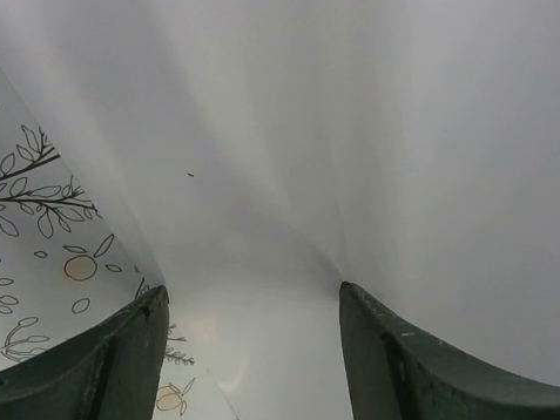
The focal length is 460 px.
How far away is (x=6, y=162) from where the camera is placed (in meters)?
0.113

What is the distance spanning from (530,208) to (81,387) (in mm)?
168

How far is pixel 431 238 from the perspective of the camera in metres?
0.170

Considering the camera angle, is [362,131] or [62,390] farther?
[362,131]

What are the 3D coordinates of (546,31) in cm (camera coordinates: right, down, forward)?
(8.3, -5.6, 15.0)

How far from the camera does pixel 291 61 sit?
0.412 ft

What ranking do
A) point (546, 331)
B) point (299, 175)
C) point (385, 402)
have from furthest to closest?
point (546, 331) > point (299, 175) > point (385, 402)

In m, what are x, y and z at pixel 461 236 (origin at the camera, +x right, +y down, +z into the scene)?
(0.068, 0.010, 0.175)

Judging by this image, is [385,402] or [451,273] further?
[451,273]

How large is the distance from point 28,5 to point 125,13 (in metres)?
0.021

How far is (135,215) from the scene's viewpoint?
0.434 ft

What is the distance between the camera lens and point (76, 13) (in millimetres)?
106

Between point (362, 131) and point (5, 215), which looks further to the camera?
point (362, 131)

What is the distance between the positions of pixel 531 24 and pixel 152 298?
142 millimetres

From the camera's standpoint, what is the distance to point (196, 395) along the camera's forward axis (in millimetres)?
175

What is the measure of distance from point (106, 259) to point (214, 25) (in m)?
0.073

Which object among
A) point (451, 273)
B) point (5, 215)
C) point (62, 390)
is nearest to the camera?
point (62, 390)

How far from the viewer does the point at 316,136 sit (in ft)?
0.451

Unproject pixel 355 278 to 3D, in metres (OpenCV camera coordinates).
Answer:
(0.027, 0.025, 0.168)

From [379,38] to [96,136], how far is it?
81mm

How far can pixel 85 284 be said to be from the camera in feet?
0.446

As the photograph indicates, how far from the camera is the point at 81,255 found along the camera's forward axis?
0.431ft
